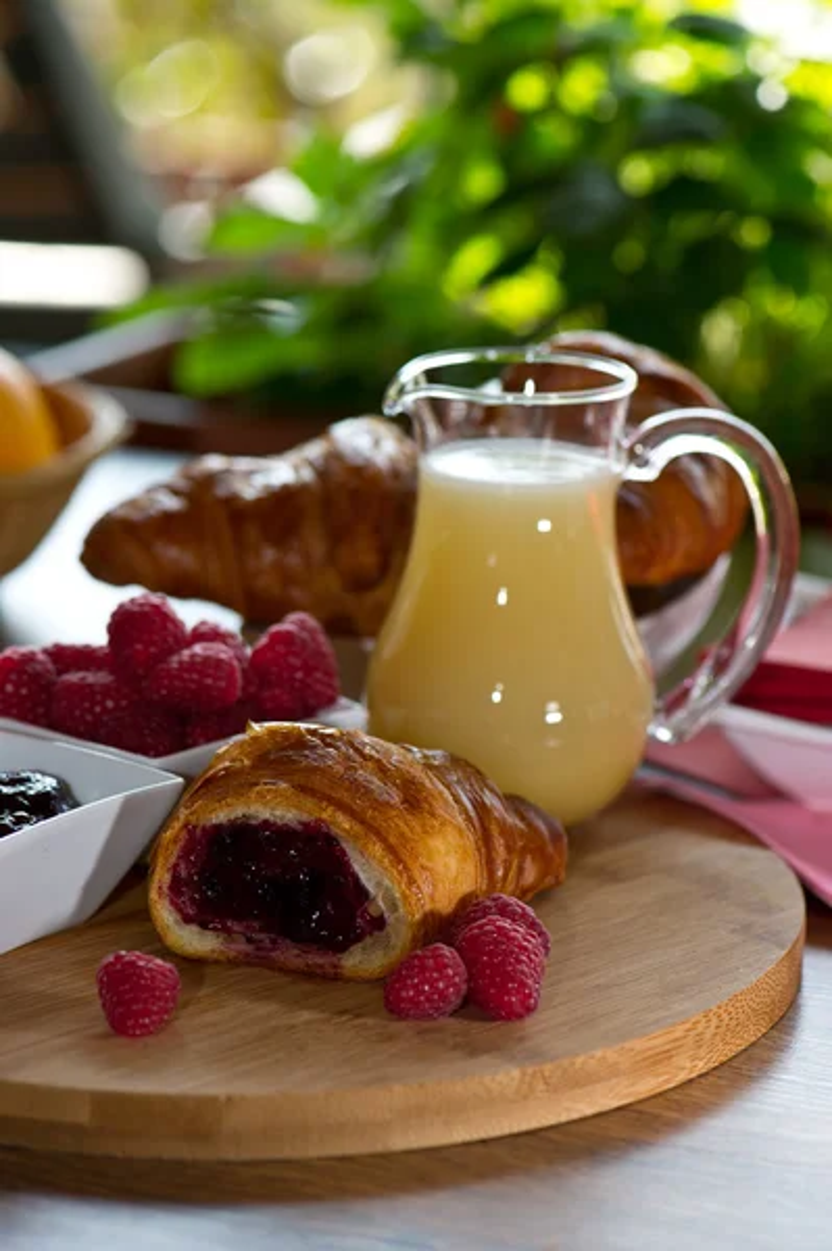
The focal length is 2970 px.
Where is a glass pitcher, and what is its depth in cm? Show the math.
Pixel: (551, 574)
Edges: (547, 807), (559, 353)
Apparent size = √((559 − 547)² + (807 − 353)²) = 454 px
Real size ≈ 11.3 cm
Depth = focal length × real size ÷ apparent size = 2970 × 11.3 ÷ 454 = 73.9 cm
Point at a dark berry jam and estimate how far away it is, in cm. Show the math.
Pixel: (274, 885)
Edges: (176, 862), (382, 916)
Apparent size = √((382 − 176)² + (916 − 862)²) = 213 px
Real size ≈ 4.8 cm
Depth = focal length × real size ÷ apparent size = 2970 × 4.8 ÷ 213 = 66.9 cm
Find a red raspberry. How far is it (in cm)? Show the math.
Pixel: (501, 968)
Edges: (486, 918), (520, 1018)
Apparent size = √((520 − 486)² + (1018 − 918)²) = 106 px
Real size ≈ 2.3 cm
Depth = focal length × real size ÷ apparent size = 2970 × 2.3 ÷ 106 = 64.4 cm
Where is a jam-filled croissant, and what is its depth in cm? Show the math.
Pixel: (338, 853)
Edges: (151, 874), (559, 828)
Apparent size = √((559 − 151)² + (874 − 828)²) = 411 px
Real size ≈ 9.2 cm
Depth = focal length × real size ÷ apparent size = 2970 × 9.2 ÷ 411 = 66.5 cm
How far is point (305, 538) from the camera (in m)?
0.85
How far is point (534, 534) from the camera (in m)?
0.73
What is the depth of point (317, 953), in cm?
66.0
